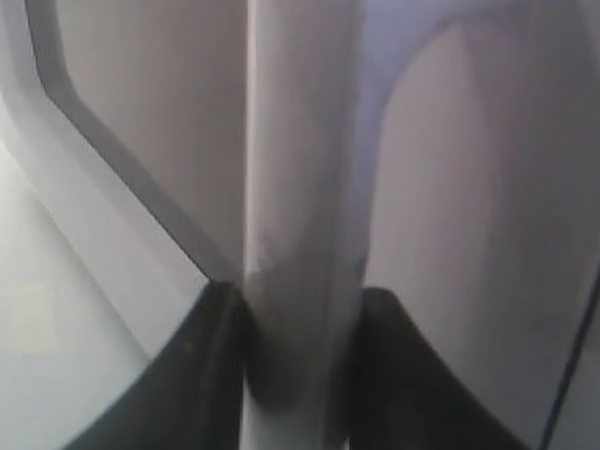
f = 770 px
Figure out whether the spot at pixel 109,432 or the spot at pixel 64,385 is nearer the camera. the spot at pixel 109,432
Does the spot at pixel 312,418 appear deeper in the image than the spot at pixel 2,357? no
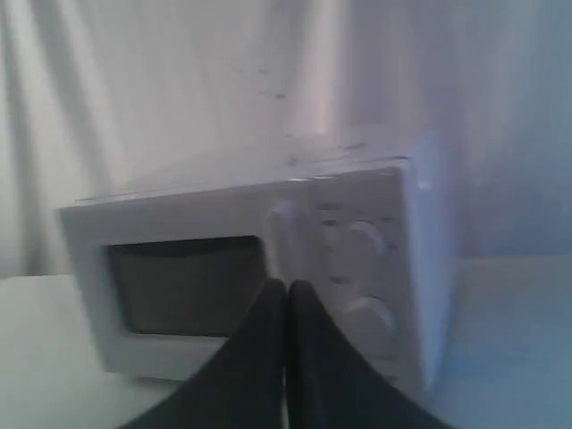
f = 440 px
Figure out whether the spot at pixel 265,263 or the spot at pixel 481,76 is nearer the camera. the spot at pixel 265,263
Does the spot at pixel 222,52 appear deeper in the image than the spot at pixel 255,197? yes
